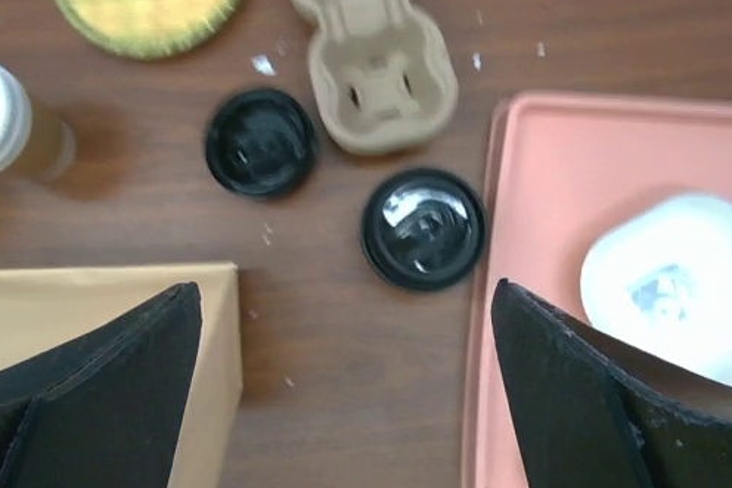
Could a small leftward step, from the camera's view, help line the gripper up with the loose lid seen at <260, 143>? yes
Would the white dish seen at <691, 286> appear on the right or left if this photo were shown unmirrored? right
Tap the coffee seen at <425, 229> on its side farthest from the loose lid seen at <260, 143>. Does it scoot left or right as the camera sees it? left
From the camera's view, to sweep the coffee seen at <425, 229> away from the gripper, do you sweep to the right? yes
